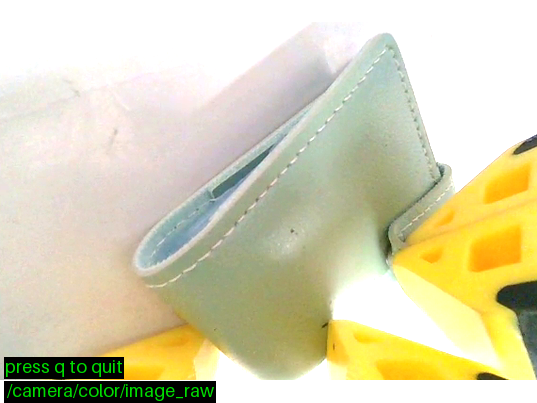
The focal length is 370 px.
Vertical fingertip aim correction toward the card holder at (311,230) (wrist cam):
Up
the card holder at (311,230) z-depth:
83 mm
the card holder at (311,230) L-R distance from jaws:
9 mm right
